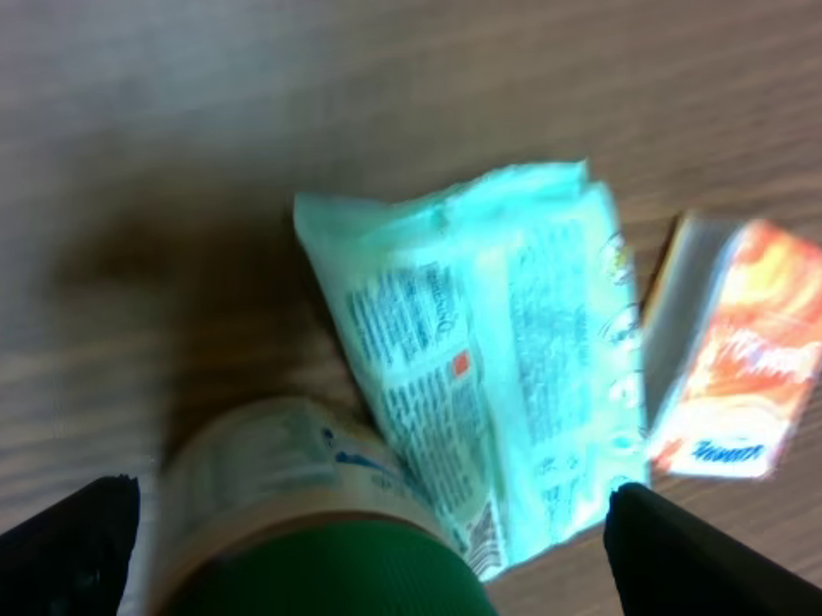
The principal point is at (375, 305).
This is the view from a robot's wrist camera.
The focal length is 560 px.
What are the components, in mm, of the vector that starts at the fingertips and ends at the green lid? Use camera axes x forward, y right, z down.
-8, -1, 6

Estimate where the teal packet is relative to the camera in 3D, returning x, y, z in mm with axes x forward, y right, z down.
129, 23, -6

